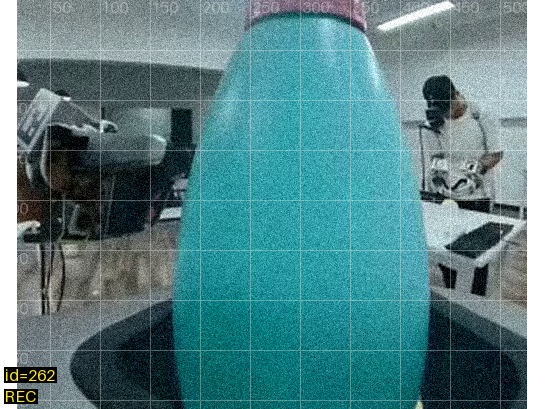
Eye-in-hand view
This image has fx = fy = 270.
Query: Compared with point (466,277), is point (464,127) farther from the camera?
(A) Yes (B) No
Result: A
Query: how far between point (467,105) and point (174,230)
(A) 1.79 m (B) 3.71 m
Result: B
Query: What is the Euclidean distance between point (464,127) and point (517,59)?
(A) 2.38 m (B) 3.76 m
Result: B
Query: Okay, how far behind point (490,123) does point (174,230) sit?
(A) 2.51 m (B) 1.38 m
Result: A
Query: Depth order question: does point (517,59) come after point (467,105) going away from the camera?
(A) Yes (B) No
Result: A
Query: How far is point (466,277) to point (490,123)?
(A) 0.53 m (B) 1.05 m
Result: B
